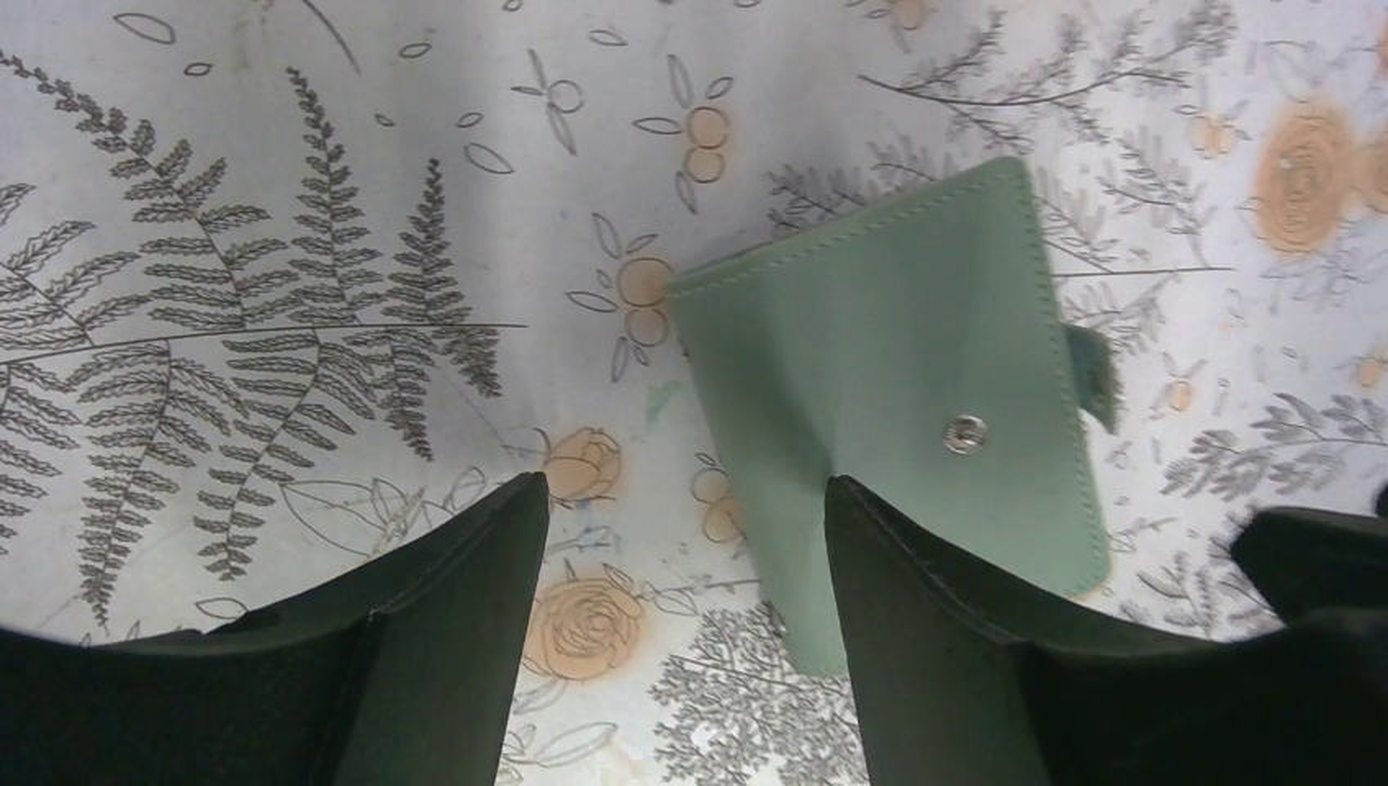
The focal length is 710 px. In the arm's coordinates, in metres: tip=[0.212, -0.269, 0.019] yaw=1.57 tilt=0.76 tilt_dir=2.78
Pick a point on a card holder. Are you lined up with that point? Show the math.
Card holder: pixel (894, 369)
Where the gripper would land if it went straight down: (663, 467)
Error right in the picture ≈ 0.042 m
Error up in the picture ≈ 0.025 m
Picture right, in the arm's axes = (cos(yaw), sin(yaw)) = (cos(1.57), sin(1.57)) = (0.001, 1.000)
Picture up, in the arm's axes = (-sin(yaw), cos(yaw)) = (-1.000, 0.001)
Move = error right * picture right + error up * picture up = 0.042 * (0.001, 1.000) + 0.025 * (-1.000, 0.001) = (-0.025, 0.042) m
Goal = tip + move = (0.212, -0.269) + (-0.025, 0.042) = (0.187, -0.227) m
Length of the move = sqrt((-0.025)^2 + 0.042^2) = 0.049 m
Lined up (within 0.02 m)? 0.049 >= 0.02, so no
